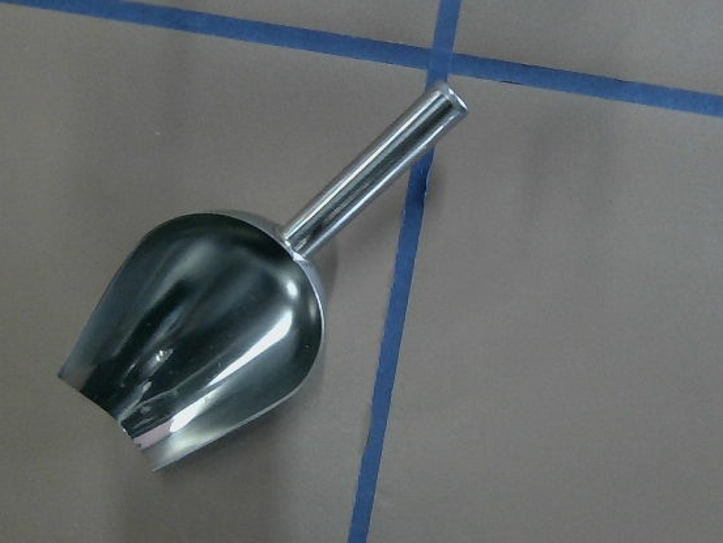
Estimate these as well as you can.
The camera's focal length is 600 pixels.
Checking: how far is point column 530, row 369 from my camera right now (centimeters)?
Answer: about 31.3 centimeters
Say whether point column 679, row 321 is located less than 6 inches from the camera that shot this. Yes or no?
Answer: no
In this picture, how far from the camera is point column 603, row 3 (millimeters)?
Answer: about 285 millimeters
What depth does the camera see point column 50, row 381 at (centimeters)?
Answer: about 32.2 centimeters
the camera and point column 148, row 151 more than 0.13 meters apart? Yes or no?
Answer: yes
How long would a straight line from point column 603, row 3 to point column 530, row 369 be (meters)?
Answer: about 0.183 meters
